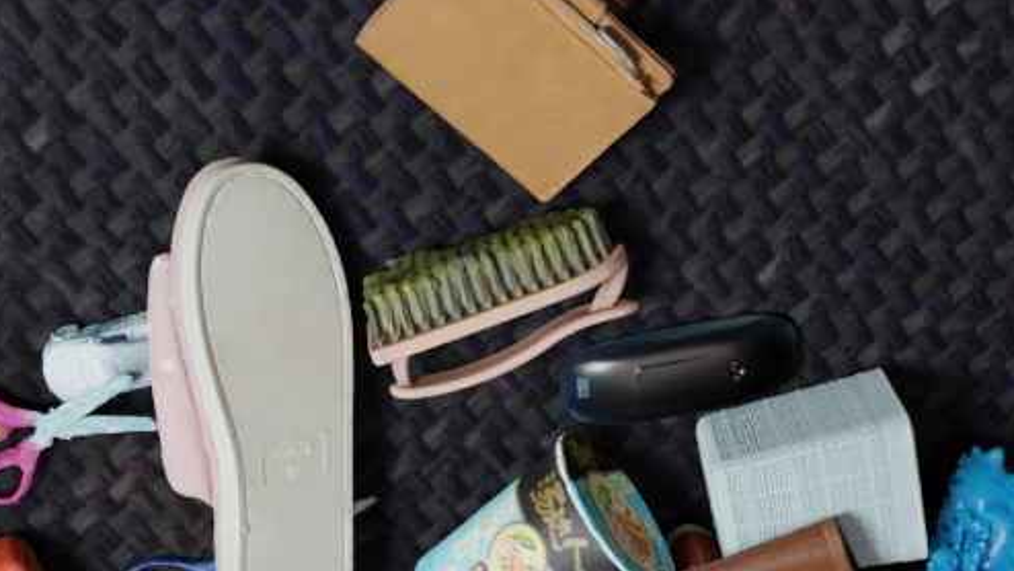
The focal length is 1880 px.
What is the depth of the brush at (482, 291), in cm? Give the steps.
Edge pixels: (366, 341), (629, 264)
True size across the line of sight ≈ 14.7 cm
Size in pixels = √((629 − 366)² + (341 − 264)²) = 274 px
Distance from the camera = focal length × true size / size in pixels = 1880 × 14.7 / 274 = 100.9 cm
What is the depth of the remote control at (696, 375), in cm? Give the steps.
Edge pixels: (560, 392), (802, 350)
True size across the line of sight ≈ 13.8 cm
Size in pixels = √((802 − 560)² + (392 − 350)²) = 246 px
Distance from the camera = focal length × true size / size in pixels = 1880 × 13.8 / 246 = 105.5 cm
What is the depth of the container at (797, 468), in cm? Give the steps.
Edge pixels: (701, 468), (918, 468)
True size across the line of sight ≈ 12.3 cm
Size in pixels = 918 − 701 = 217 px
Distance from the camera = focal length × true size / size in pixels = 1880 × 12.3 / 217 = 106.6 cm
